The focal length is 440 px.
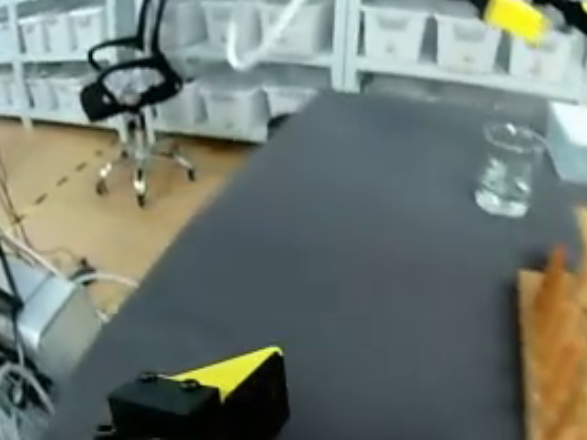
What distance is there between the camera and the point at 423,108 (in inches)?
27.87

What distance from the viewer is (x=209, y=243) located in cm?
42.7

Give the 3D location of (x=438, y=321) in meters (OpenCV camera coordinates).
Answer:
(0.108, 0.079, 0.323)

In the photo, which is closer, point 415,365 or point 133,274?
point 415,365

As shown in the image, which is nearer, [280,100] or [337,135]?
[337,135]

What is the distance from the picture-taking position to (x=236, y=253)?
1.354ft

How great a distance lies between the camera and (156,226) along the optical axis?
1827mm

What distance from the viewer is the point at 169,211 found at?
6.295ft

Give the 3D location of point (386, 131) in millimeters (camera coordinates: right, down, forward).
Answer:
(133, -129, 631)

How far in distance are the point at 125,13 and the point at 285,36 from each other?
113.8cm

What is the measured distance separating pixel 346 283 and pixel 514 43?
1.668 meters

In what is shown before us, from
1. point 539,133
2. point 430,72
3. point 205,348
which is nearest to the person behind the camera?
point 205,348

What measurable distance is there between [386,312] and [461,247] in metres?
0.114

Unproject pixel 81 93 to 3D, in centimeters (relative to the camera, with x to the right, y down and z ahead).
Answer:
(-105.3, -54.9, 188.5)

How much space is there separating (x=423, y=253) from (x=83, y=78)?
9.291 feet

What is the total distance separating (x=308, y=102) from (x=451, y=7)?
5.133 feet

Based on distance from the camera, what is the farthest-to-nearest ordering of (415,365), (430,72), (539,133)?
(430,72)
(539,133)
(415,365)

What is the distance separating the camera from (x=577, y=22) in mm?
306

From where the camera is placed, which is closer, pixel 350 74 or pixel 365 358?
pixel 365 358

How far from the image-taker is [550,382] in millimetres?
240

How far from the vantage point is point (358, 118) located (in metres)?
0.673

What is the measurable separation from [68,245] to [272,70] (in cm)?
135.7

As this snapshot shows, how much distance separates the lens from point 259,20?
75.48 inches
